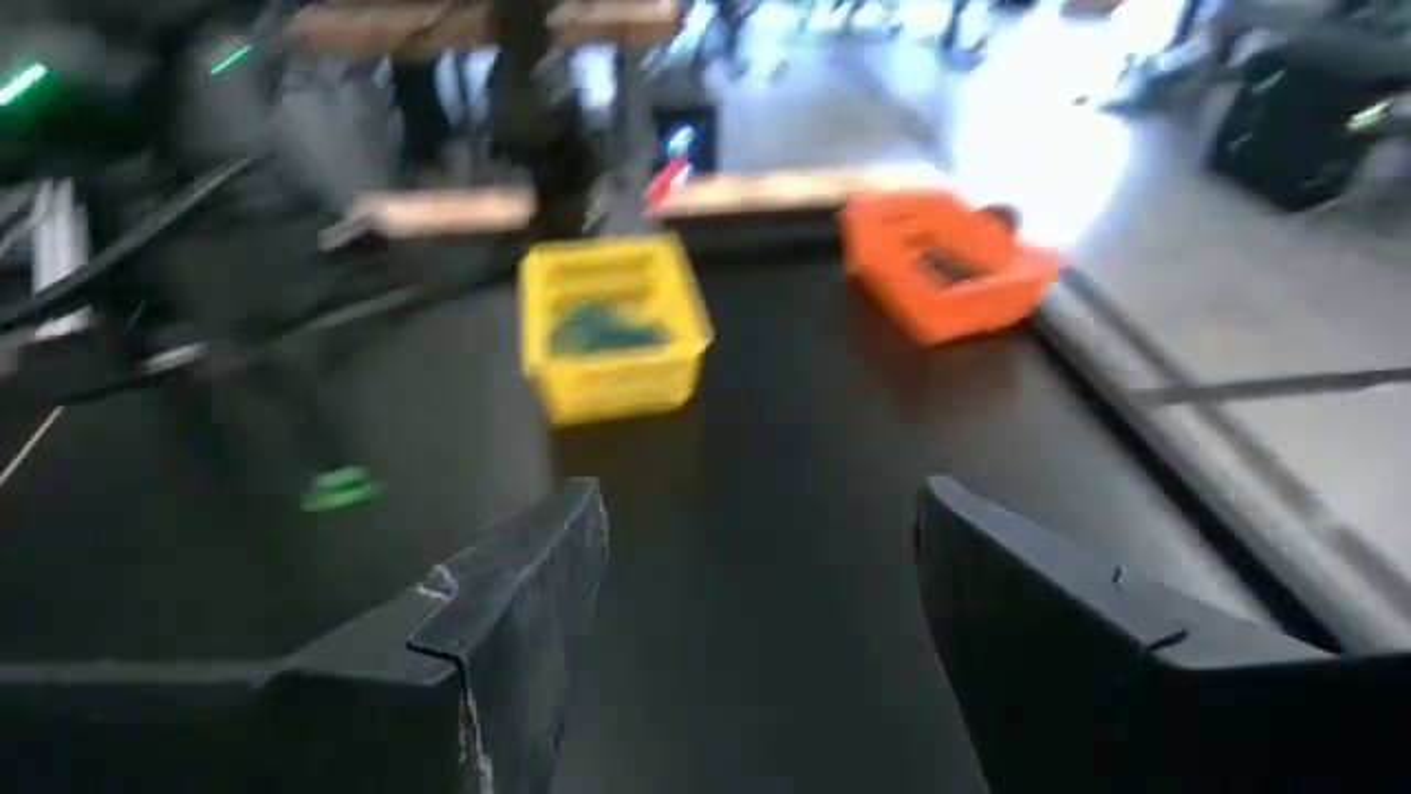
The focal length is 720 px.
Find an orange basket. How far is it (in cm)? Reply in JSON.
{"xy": [933, 217], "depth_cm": 65.2}
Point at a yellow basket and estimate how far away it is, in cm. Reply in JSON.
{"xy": [629, 274], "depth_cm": 58.5}
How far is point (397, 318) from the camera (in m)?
0.57
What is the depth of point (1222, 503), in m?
0.41
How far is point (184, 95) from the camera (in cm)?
29.4
